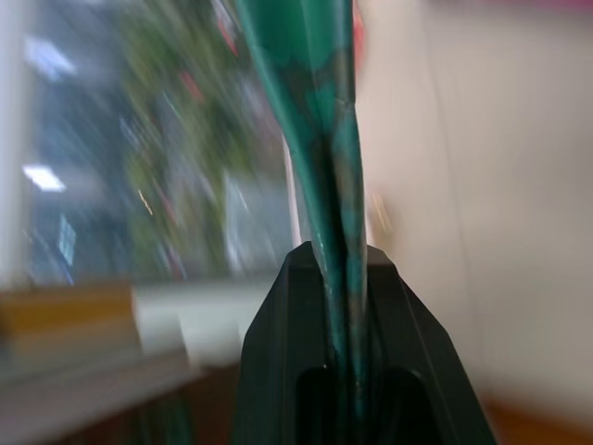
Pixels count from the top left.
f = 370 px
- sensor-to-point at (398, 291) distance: 7 cm
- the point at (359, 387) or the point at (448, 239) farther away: The point at (448, 239)
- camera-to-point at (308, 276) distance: 7 cm
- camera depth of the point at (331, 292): 6 cm
